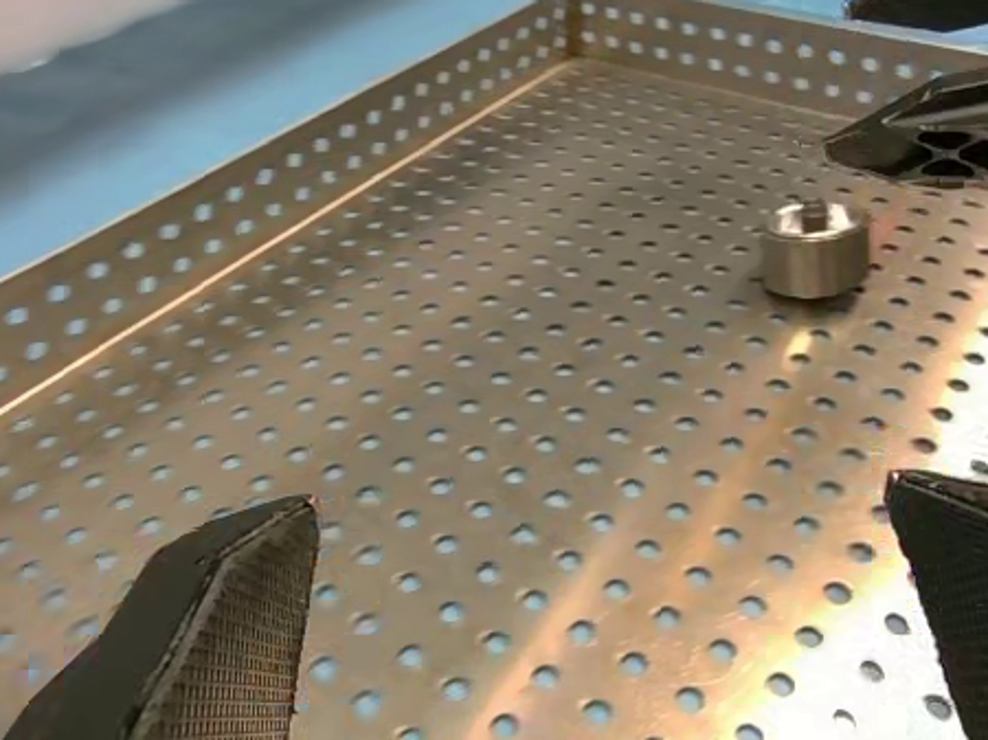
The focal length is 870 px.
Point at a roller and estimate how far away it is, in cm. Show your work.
Pixel: (813, 249)
Endpoints: (762, 250), (868, 250)
Size in pixels = 868 - 762 = 106 px
Real size ≈ 3.4 cm
Depth = focal length · real size / size in pixels = 870 · 3.4 / 106 = 27.9 cm
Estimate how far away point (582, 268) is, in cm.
30.6
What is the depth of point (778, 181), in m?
0.344
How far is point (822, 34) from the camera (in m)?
0.370
